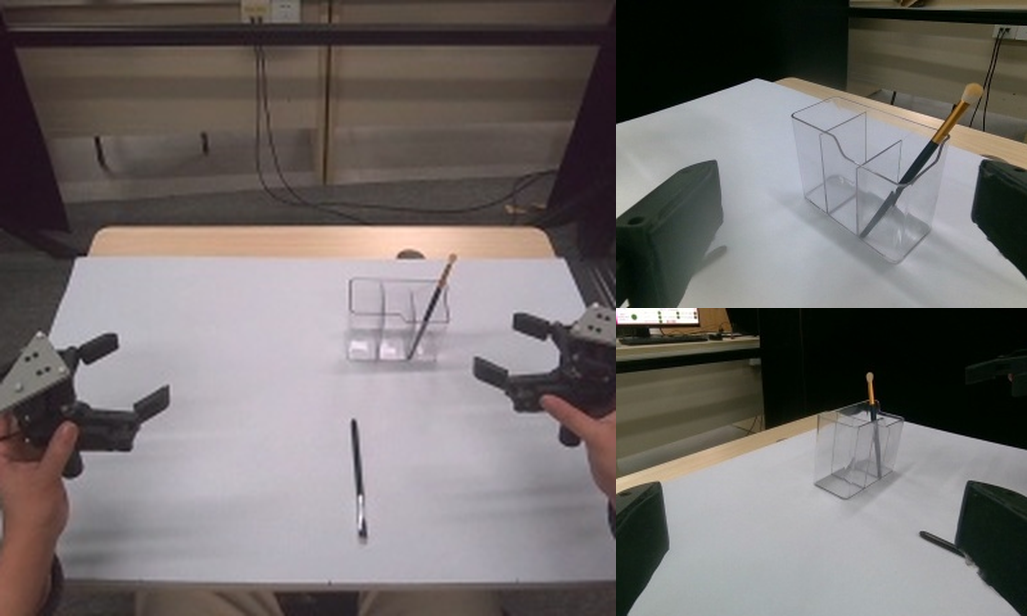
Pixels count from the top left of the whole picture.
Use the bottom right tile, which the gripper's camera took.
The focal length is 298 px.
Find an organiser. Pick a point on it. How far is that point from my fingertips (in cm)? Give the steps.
Where the fingertips would meet: pixel (807, 492), depth ≈ 11.4 cm
Organiser: pixel (859, 448), depth ≈ 36.0 cm
Ahead = object depth − fingertip depth = 36.0 − 11.4 = 24.6 cm
Right of the fingertips ≈ 8.3 cm
Down from the fingertips ≈ -3.7 cm
Distance = √(ahead² + right² + down²) = √(24.6² + 8.3² + (-3.7)²) = 26.2 cm
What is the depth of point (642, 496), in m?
0.073
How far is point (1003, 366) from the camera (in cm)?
39.2
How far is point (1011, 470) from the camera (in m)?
0.469
